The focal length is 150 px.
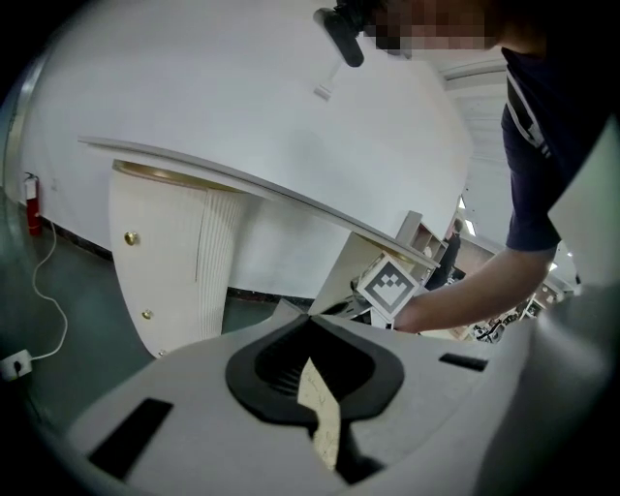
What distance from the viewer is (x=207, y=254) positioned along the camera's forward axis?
1.033ft

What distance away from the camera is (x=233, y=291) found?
87.8 centimetres

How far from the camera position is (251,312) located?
2.846ft

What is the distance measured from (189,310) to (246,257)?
1.642 ft

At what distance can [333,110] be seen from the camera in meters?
0.604

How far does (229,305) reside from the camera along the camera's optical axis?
0.833 m

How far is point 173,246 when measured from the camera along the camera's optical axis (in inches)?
9.48

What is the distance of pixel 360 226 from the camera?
0.974 feet

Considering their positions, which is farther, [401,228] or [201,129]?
[401,228]

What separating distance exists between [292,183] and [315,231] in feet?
1.035

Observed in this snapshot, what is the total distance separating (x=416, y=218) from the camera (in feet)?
3.292

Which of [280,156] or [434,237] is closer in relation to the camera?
[280,156]

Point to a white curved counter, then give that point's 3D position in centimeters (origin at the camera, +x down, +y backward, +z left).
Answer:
(292, 199), at (-8.2, -24.2, 2.9)

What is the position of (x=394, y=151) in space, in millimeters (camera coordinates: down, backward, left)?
(-643, -803, -576)

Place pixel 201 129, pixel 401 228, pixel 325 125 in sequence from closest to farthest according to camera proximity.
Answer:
pixel 201 129, pixel 325 125, pixel 401 228

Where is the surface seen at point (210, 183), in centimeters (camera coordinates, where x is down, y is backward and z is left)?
(-12.4, -24.1, 19.2)

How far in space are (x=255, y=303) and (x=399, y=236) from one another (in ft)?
4.046

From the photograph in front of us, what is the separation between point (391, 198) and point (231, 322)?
4.378ft

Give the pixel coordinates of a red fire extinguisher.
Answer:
(34, 202)
